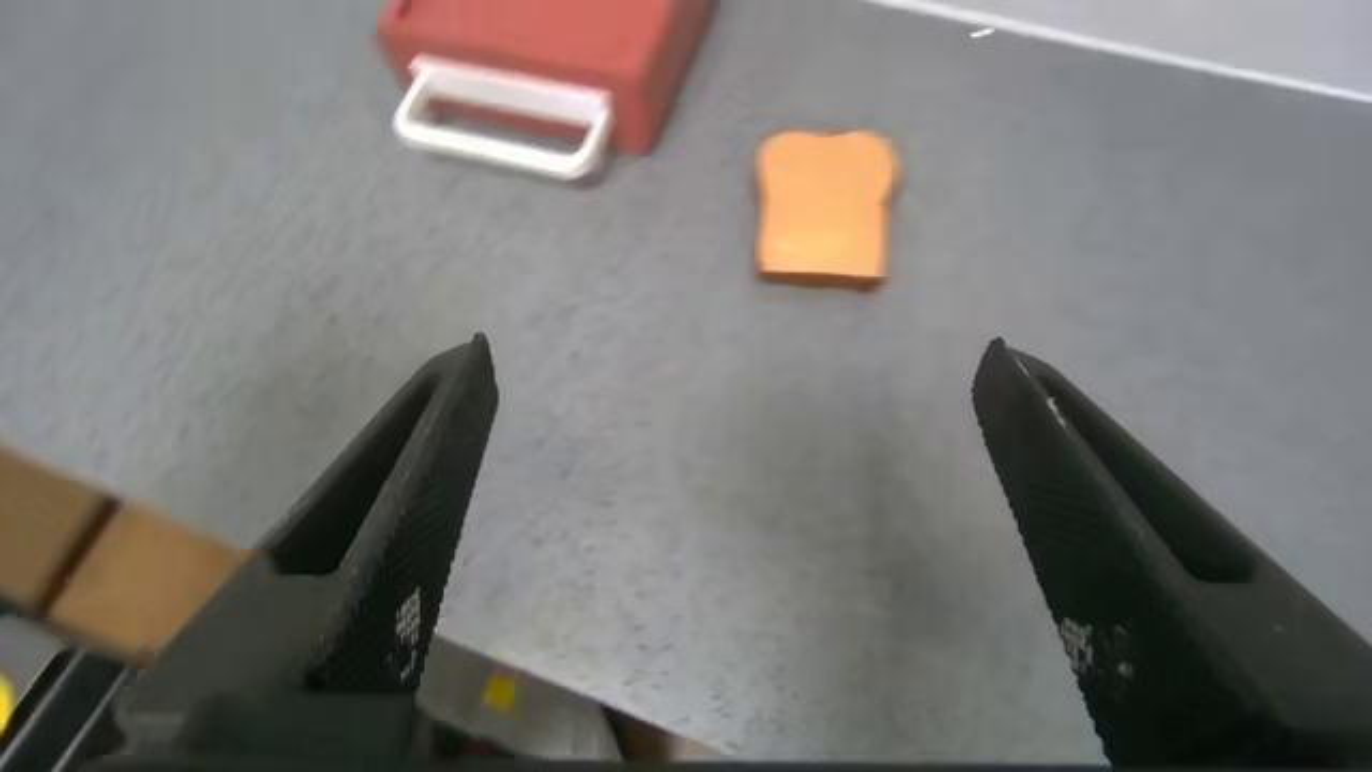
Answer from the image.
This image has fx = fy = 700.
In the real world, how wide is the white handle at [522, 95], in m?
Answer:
Close to 0.063 meters.
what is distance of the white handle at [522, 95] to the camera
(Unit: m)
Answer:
0.481 meters, roughly.
